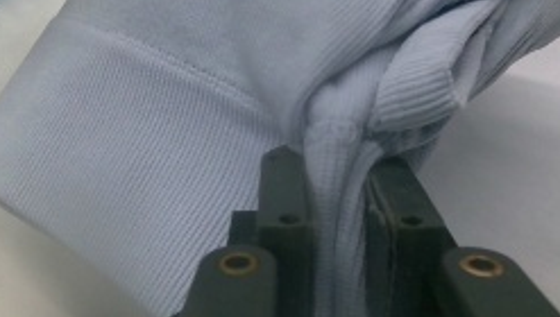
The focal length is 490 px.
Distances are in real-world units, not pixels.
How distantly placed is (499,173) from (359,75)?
11.8 centimetres

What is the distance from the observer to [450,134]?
0.195 metres

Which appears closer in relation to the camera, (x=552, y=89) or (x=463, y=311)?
(x=463, y=311)

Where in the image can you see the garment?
(259, 21)

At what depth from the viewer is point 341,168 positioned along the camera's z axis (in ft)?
0.277

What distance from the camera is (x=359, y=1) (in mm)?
86

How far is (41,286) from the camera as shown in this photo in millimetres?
190

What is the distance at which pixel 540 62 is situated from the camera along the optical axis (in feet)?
0.680

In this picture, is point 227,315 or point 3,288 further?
point 3,288

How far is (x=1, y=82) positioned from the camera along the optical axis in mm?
272

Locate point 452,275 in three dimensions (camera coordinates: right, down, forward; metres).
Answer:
(0.023, 0.016, 0.066)

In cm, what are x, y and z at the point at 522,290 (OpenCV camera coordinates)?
(3.1, 1.7, 6.2)

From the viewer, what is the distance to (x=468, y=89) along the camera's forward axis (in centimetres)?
8.9

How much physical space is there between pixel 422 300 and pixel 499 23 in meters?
0.053

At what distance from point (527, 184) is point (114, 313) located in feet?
0.511

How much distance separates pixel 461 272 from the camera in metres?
0.067

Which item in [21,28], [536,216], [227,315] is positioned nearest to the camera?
[227,315]

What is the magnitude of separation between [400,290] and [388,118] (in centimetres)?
2.9
